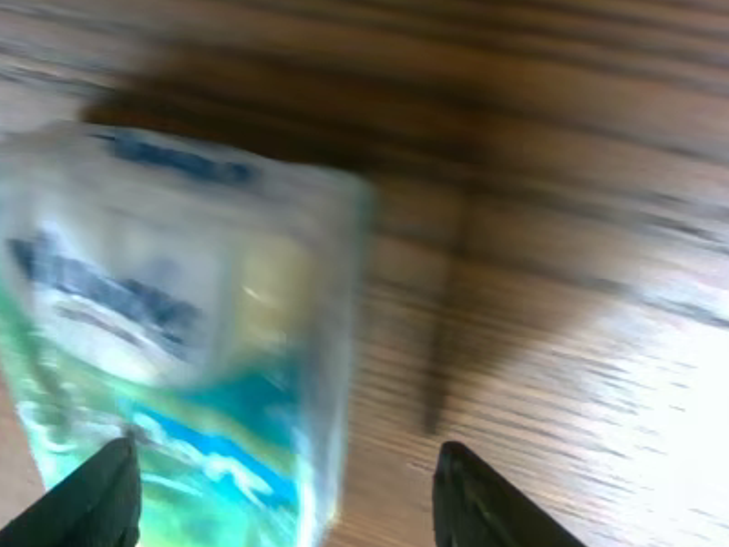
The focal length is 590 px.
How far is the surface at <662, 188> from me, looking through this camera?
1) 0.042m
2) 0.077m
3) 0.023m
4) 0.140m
2)
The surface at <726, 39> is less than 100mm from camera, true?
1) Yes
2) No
1)
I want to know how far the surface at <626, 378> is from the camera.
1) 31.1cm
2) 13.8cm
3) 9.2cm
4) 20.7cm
3)
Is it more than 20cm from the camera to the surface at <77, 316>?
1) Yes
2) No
2)
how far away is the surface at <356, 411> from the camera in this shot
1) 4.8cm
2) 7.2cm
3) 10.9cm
3)
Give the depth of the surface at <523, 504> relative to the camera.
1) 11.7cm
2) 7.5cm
2)
